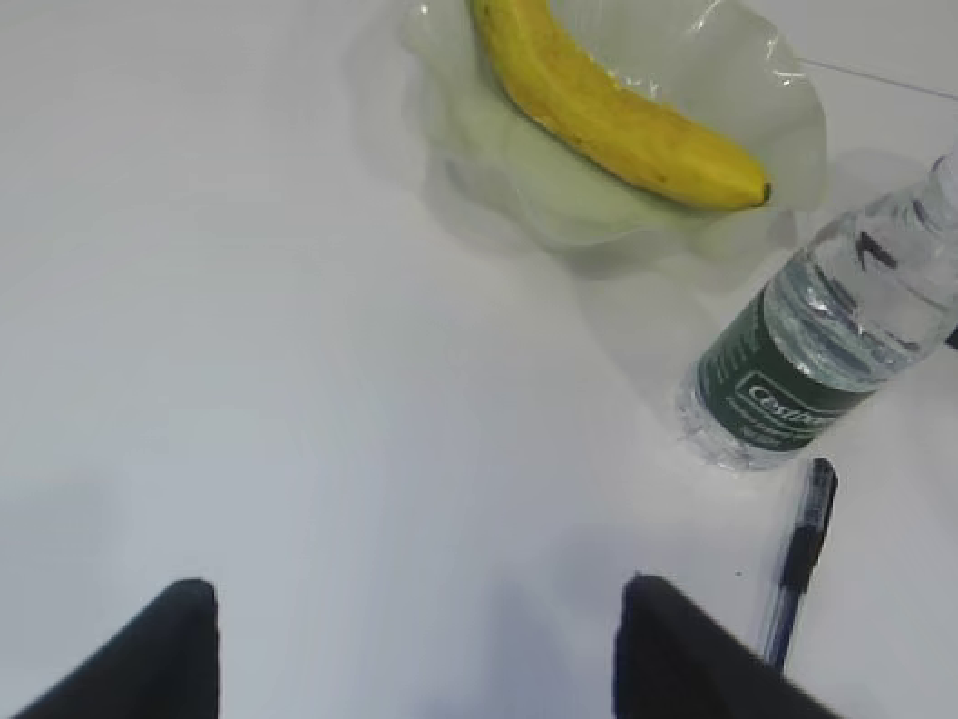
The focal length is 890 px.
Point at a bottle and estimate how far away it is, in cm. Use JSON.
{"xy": [862, 304], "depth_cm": 31.1}
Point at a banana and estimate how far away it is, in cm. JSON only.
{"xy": [641, 140], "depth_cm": 45.6}
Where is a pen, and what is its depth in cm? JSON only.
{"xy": [810, 531], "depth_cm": 39.3}
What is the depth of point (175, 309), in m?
0.40
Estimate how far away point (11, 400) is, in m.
0.37
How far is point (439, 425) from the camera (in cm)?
39.6
